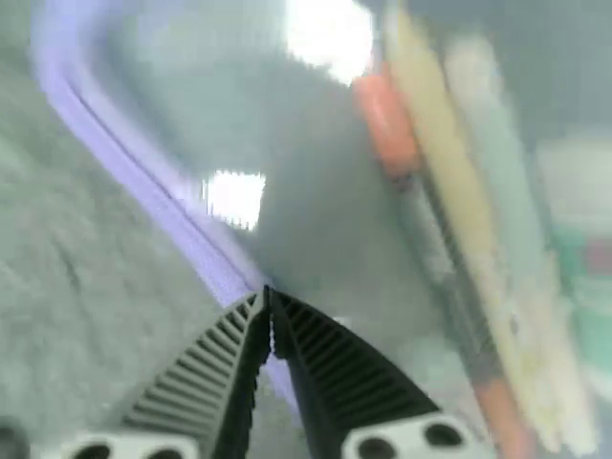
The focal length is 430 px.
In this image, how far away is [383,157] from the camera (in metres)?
0.15

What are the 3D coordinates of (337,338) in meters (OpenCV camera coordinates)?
(0.008, 0.027, 0.106)

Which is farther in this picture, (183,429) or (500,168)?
(500,168)

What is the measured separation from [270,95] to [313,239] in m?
0.06

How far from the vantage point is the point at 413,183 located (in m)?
0.16

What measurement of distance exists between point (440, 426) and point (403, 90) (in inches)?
4.38

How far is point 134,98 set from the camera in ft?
0.49

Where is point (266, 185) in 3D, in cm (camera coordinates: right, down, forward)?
(-1.4, -1.7, 16.0)

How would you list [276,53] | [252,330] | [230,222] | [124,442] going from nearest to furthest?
[124,442] → [252,330] → [276,53] → [230,222]

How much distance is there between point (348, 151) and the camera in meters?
0.15

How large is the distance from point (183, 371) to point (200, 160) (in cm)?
8.6

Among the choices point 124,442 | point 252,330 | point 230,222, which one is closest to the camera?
point 124,442

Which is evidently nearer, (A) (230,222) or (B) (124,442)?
(B) (124,442)

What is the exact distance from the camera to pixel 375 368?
9.2cm

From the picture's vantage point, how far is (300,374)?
3.87 inches

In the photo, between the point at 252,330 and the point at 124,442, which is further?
the point at 252,330

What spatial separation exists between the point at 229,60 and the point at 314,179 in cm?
4.9

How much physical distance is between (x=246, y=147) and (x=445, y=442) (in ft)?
0.38

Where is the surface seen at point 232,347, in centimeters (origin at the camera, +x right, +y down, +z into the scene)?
(-1.7, 2.8, 10.3)

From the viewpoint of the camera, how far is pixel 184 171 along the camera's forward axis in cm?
15.9

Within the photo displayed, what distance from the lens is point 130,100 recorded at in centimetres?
15.0

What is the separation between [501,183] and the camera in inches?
6.11

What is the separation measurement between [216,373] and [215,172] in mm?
84
